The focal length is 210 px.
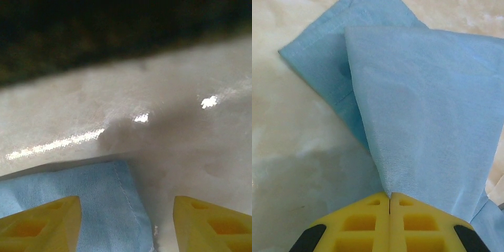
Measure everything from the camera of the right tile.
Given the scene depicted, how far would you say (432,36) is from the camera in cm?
17.2

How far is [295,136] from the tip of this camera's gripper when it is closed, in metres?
0.091

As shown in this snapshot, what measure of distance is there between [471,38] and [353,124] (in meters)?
0.139

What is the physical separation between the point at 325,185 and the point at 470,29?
21.6 cm

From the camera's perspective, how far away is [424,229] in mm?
72

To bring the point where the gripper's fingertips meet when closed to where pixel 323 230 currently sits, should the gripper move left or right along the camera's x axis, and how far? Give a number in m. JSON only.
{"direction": "left", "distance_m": 0.022}

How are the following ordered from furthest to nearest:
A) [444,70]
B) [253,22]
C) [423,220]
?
[444,70]
[253,22]
[423,220]

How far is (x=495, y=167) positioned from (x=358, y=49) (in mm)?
194

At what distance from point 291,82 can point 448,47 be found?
132mm

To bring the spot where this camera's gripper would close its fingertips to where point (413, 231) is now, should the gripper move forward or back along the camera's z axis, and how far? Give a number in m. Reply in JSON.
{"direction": "back", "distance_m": 0.033}

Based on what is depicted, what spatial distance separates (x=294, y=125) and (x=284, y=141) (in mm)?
13

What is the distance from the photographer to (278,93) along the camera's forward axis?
0.488 ft

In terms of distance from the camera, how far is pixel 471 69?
0.188 metres

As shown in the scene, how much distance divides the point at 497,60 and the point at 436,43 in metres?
0.080

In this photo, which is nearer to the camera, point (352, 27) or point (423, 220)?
point (423, 220)

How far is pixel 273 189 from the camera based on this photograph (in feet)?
0.473

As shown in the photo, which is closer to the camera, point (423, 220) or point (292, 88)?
point (423, 220)

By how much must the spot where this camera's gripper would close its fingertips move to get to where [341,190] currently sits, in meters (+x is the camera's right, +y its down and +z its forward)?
(-0.034, 0.015, 0.067)

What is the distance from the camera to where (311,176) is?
0.504ft

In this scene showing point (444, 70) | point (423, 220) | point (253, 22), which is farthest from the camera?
point (444, 70)

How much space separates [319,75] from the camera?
15.9 cm

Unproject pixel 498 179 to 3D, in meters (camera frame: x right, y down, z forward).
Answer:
(0.136, 0.061, 0.225)

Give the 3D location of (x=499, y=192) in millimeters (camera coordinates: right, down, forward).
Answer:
(137, 76, 224)

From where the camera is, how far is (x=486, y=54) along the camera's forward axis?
0.198 metres

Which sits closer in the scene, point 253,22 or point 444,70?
point 253,22

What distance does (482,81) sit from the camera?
19.3cm

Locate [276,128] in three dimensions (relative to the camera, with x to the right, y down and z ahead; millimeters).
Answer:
(-71, 2, 147)
